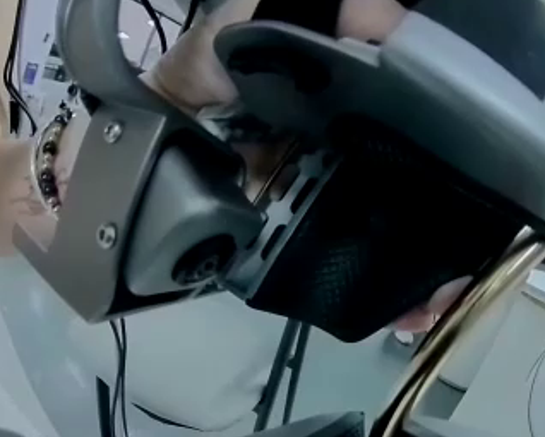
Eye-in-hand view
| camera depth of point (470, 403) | 49.8cm |
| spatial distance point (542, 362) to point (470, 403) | 28.6cm |
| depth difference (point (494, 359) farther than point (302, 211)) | 38.3cm |
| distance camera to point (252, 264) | 10.7cm |
